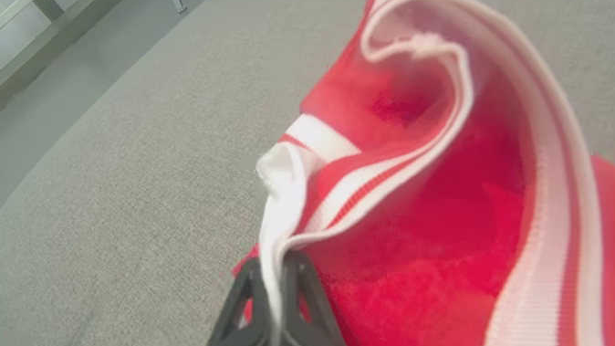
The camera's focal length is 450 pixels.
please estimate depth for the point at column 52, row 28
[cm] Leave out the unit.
161.9
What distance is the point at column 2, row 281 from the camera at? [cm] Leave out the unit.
34.9
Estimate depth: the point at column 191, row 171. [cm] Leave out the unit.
30.6
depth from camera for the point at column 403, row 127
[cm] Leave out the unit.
11.8
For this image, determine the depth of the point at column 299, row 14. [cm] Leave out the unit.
39.4
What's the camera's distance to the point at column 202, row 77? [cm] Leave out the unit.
40.3
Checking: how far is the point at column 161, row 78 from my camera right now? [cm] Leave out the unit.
45.2
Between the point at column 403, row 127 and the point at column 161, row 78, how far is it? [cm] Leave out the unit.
38.3
